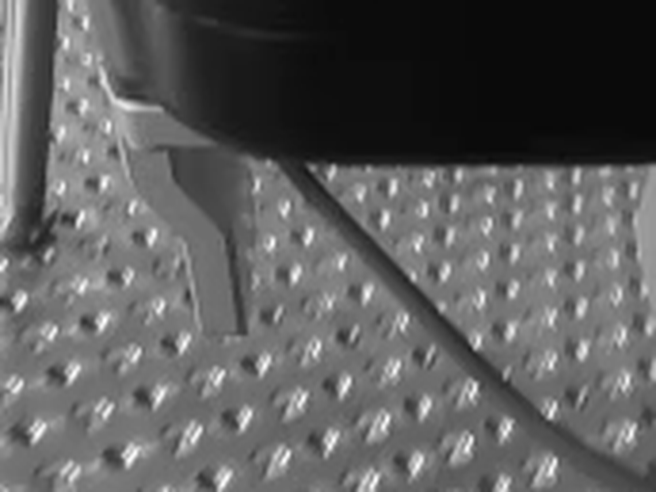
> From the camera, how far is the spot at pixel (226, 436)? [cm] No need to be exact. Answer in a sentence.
Seen from the camera, the spot at pixel (226, 436) lies at a depth of 25 centimetres.
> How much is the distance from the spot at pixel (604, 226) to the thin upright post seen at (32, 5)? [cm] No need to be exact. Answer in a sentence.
The spot at pixel (604, 226) and the thin upright post seen at (32, 5) sit about 19 centimetres from each other.
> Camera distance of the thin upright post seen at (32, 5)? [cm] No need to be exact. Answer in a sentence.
The camera is separated from the thin upright post seen at (32, 5) by 27 centimetres.
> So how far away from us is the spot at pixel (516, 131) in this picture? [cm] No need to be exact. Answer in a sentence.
From the viewpoint of this photo, the spot at pixel (516, 131) is 9 centimetres away.
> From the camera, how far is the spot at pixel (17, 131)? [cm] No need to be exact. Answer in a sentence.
The range from the camera to the spot at pixel (17, 131) is 28 centimetres.
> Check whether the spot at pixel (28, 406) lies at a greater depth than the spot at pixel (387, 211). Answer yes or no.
no
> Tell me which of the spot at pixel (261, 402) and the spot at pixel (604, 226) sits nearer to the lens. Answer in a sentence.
Between the spot at pixel (261, 402) and the spot at pixel (604, 226), the lens is nearest to the spot at pixel (261, 402).
